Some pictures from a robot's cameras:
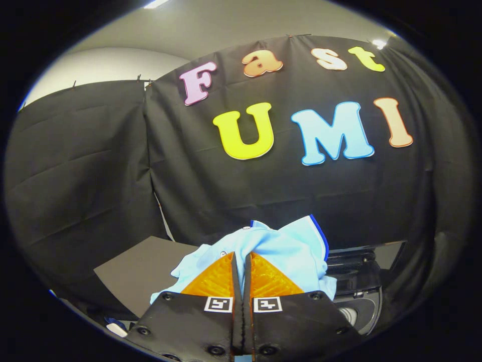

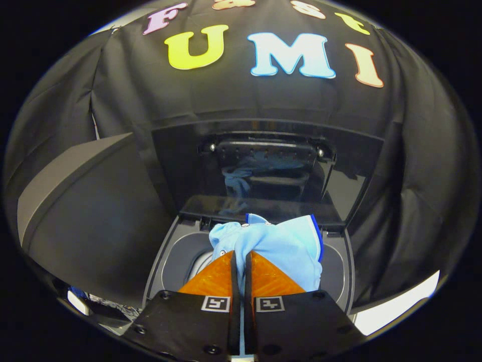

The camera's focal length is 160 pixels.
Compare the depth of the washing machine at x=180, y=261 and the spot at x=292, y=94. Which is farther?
spot at x=292, y=94
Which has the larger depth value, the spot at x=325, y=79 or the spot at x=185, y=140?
spot at x=325, y=79
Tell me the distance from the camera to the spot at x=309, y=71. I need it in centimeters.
47.6
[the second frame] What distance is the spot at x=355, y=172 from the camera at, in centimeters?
20.6
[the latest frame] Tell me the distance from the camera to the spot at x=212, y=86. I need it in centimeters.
60.4
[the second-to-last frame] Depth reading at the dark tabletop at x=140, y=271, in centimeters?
29.8
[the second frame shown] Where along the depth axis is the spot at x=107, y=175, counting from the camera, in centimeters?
20.1
